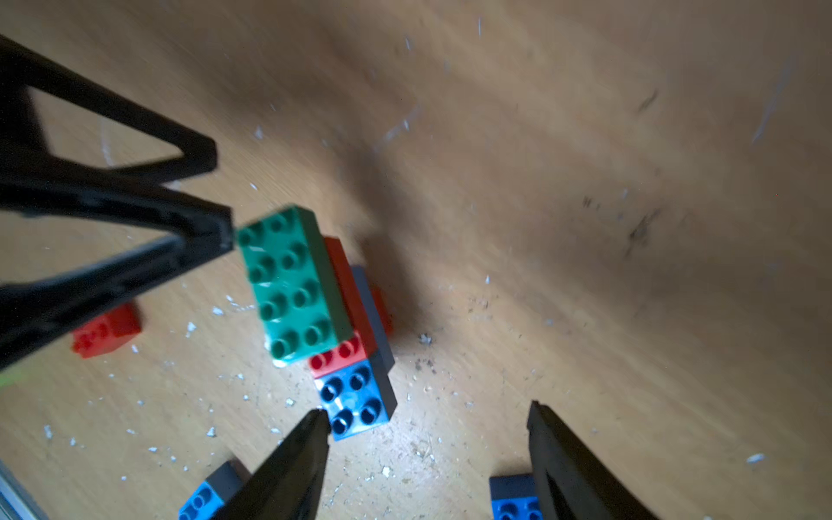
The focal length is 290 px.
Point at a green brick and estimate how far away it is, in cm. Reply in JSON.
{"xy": [293, 284], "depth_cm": 12.9}
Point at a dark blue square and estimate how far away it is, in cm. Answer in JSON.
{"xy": [355, 399], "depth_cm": 14.6}
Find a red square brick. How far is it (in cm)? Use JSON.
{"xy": [106, 331], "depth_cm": 21.7}
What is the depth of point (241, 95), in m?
0.223
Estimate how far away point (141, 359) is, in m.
0.233
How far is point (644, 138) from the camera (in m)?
0.183
